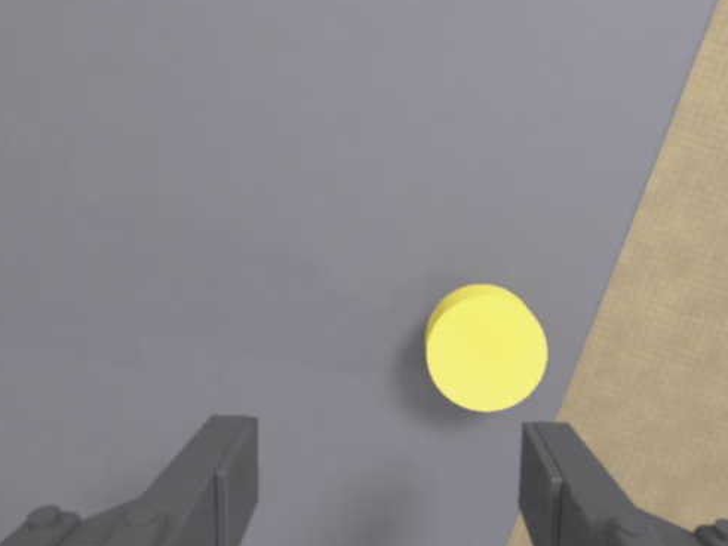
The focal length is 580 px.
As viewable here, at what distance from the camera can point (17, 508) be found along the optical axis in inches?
8.40

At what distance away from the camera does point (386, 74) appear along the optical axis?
0.575 feet

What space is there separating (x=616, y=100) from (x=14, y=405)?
22.0 cm

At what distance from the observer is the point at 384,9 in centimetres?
17.2

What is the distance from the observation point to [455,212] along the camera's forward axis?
0.595 feet

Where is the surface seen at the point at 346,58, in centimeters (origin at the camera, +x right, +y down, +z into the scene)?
(-0.5, -6.6, 17.5)

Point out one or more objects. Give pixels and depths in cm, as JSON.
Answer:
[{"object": "cap", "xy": [485, 347], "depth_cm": 17.1}]

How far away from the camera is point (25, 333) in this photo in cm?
20.1

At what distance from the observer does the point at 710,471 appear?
106.1cm

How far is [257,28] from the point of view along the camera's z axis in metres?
0.176

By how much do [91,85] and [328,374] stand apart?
0.118 meters

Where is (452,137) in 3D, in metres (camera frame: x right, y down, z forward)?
(0.028, -0.042, 0.177)

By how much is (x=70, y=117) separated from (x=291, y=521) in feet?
0.495

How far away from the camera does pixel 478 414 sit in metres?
0.193
